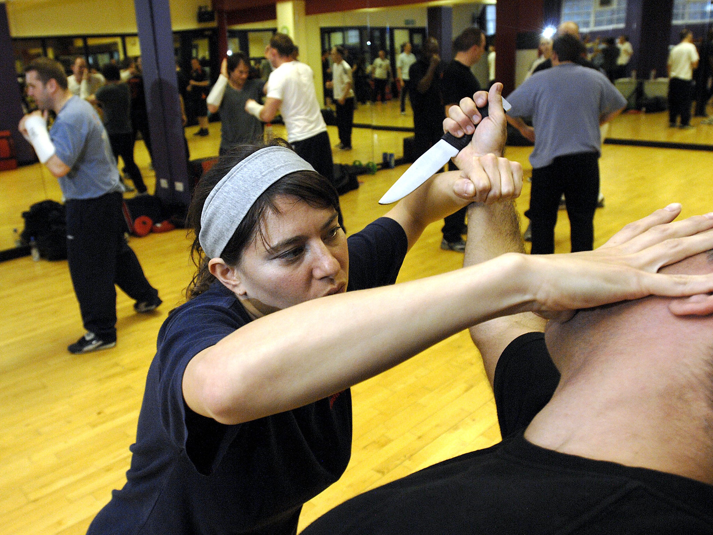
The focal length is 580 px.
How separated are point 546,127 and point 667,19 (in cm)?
630

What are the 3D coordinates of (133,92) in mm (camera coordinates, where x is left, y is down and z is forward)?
(2423, -1901, 6340)

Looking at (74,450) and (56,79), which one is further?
(56,79)

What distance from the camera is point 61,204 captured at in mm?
5684

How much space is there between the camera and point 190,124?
6.60m

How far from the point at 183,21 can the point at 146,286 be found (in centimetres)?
382

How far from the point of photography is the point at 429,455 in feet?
7.98

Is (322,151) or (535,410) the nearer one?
(535,410)

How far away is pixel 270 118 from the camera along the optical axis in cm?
503

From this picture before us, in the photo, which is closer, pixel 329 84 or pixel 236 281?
pixel 236 281

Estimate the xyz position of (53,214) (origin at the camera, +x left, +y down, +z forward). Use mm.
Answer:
(2838, -501, 5469)

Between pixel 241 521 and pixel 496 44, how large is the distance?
7482 mm

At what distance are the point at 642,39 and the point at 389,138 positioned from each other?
13.3ft

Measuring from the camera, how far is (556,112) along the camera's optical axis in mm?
3771

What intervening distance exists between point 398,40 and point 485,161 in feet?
24.3

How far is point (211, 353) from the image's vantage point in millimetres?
707

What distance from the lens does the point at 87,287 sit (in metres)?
3.58

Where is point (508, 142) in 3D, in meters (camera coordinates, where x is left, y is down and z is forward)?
(-2.57, -2.12, 9.89)

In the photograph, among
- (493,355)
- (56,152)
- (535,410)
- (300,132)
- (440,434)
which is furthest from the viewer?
(300,132)

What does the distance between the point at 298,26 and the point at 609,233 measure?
4849mm

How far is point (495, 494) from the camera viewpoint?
694 millimetres

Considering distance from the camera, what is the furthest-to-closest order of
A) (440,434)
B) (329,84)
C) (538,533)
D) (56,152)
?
(329,84)
(56,152)
(440,434)
(538,533)

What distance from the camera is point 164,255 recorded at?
17.4ft
